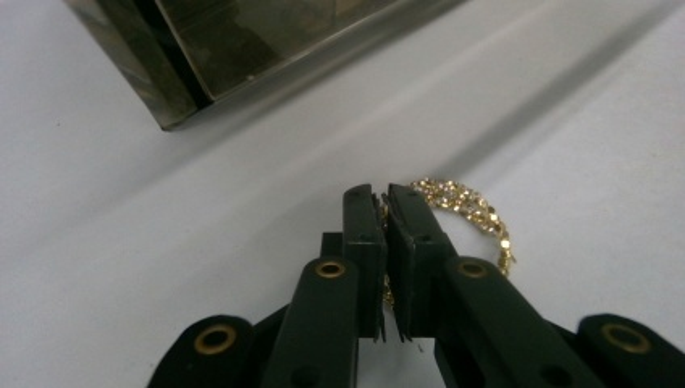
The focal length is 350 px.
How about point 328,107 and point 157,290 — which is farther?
point 328,107

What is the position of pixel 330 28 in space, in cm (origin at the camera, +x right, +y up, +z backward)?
(-0.5, 7.3, -15.5)

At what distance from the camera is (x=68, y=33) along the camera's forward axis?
6.63 inches

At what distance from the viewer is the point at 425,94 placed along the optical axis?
0.147 metres

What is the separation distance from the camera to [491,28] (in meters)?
0.164

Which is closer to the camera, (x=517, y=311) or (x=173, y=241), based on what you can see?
(x=517, y=311)

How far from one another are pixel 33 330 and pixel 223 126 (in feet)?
0.298

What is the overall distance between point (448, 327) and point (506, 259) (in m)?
0.055

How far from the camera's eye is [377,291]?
3.06 inches

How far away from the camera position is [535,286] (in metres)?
0.111

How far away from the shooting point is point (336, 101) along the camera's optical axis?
0.480 feet

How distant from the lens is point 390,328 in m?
0.094

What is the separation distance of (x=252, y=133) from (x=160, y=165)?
37 mm

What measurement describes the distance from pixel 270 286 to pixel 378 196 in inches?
1.87

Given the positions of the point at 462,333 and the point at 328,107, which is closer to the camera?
the point at 462,333

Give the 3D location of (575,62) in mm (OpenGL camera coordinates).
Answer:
(103, 58, -153)

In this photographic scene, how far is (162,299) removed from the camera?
111 mm

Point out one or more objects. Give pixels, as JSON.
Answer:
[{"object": "gold chain", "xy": [469, 210]}]
